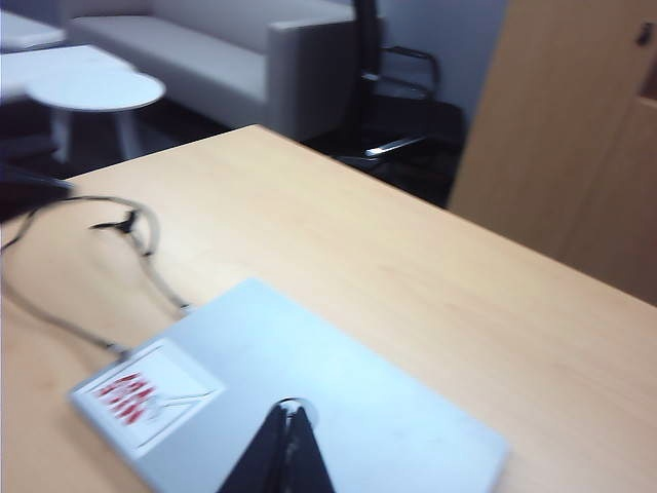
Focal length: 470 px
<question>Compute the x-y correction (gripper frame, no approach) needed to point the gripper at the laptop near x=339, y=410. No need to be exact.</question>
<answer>1 cm right and 27 cm down.</answer>
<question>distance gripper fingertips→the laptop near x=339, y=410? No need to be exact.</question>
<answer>35 cm.</answer>
